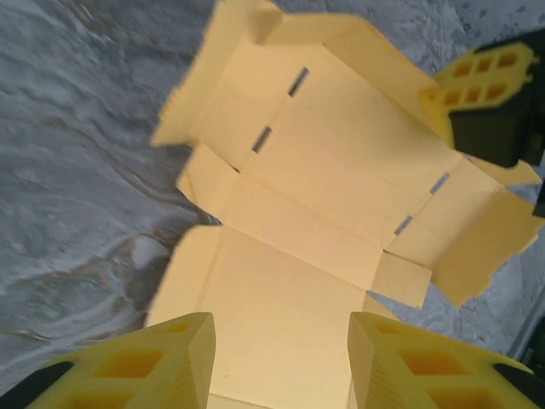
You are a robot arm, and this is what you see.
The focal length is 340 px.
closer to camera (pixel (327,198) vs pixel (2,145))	Pixel (2,145).
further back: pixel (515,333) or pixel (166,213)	Pixel (515,333).
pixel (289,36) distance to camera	192mm.
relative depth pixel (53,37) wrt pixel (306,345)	-45mm.
